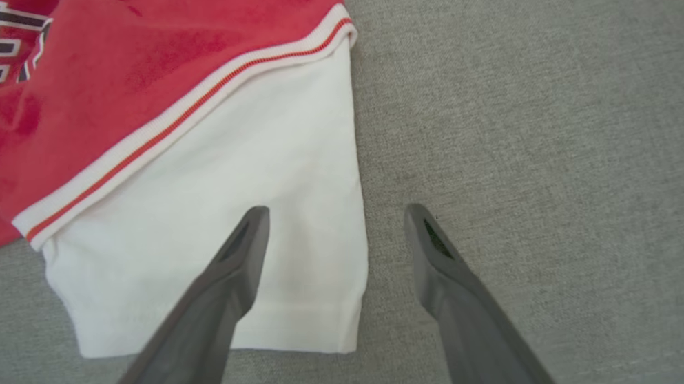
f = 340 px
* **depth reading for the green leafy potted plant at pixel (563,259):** Green leafy potted plant not found
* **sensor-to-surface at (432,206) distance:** 129 mm
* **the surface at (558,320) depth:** 119 mm
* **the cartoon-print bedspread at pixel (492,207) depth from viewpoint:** Cartoon-print bedspread not visible
